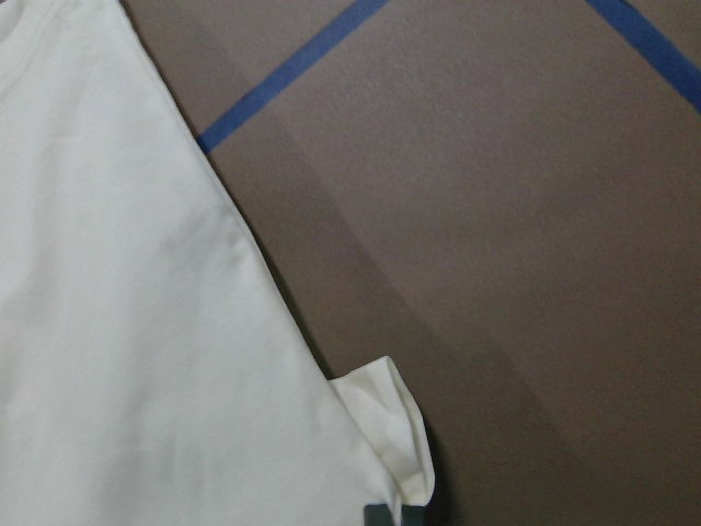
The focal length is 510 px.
Query: distance from camera to point (9, 95)?
a) 26.1 centimetres
b) 49.9 centimetres
c) 13.6 centimetres
Result: a)
Query: how far away is point (553, 418) from the camera in this shot
a) 11.0 centimetres
b) 44.6 centimetres
c) 28.0 centimetres
d) 17.6 centimetres
Result: d)
Query: For my depth test, please say which of point (674, 270) and point (208, 401) is the farther object.
a) point (674, 270)
b) point (208, 401)
Result: b)
